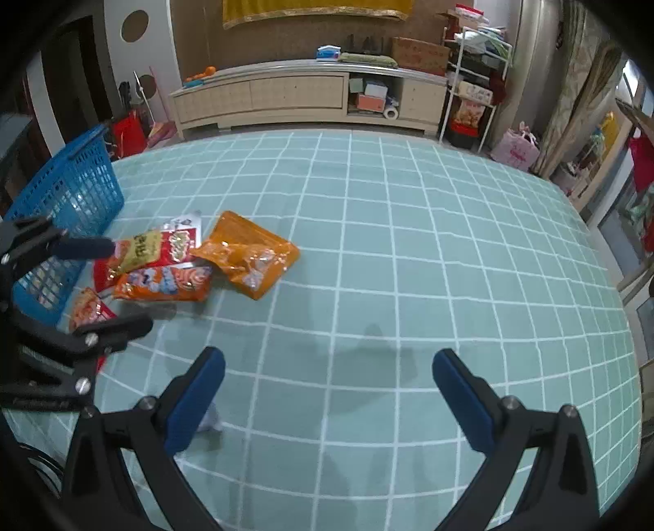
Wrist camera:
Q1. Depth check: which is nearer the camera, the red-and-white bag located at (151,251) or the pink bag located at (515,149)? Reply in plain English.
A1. Closer: the red-and-white bag

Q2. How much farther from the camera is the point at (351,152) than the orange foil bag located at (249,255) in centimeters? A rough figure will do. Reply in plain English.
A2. Estimated 11 cm.

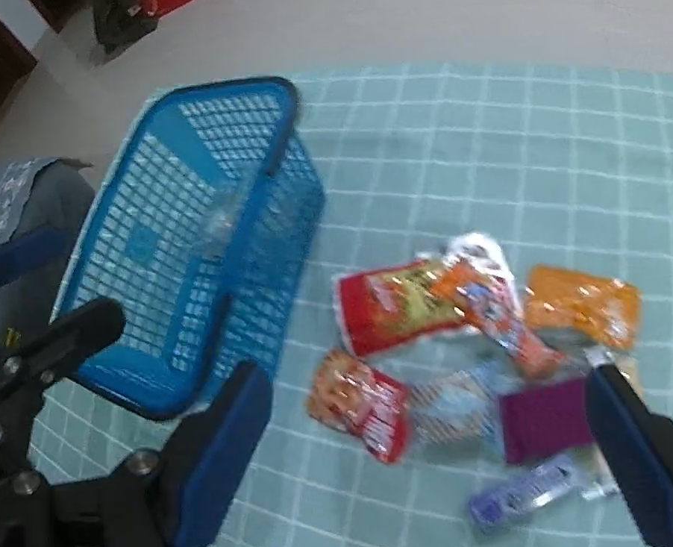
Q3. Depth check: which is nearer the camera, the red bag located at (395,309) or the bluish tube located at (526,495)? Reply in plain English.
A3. Closer: the bluish tube

